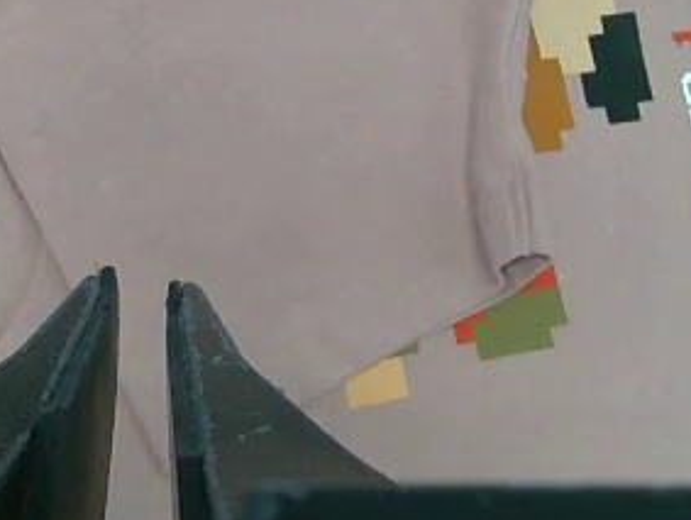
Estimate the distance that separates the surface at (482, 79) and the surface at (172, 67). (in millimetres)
roughly 112 millimetres
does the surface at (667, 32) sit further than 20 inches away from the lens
no
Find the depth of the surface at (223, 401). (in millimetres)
Maybe 96 millimetres.
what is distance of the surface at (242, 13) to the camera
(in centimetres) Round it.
The depth is 32 centimetres.
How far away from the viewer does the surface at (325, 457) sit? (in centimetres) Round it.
Approximately 8 centimetres.
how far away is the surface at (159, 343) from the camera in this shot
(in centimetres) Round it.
The surface at (159, 343) sits about 30 centimetres away.
